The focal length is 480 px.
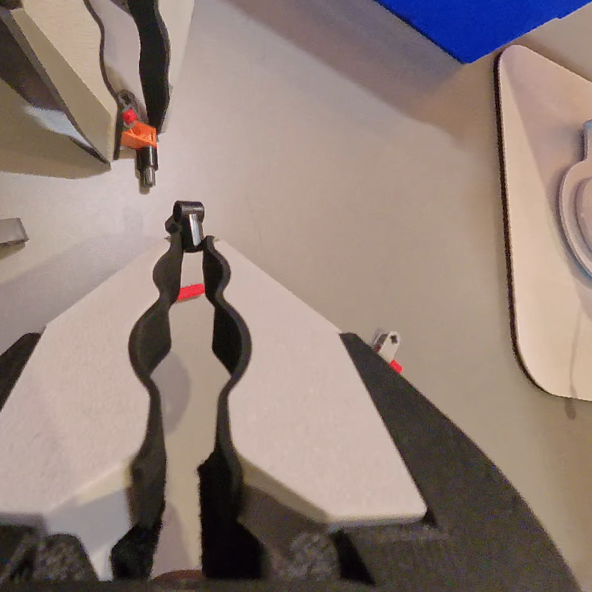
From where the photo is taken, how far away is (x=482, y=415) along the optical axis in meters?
0.276

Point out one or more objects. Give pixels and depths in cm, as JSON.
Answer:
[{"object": "flat board", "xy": [588, 334], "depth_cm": 33.6}]

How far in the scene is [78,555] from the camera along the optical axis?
5.4 centimetres

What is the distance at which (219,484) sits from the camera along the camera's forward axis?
184mm

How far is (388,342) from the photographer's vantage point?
0.237 m

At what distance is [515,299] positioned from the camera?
30.3 cm

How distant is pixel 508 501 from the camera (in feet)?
0.243

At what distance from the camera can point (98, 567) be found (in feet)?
0.176

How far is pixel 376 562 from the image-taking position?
0.206 ft
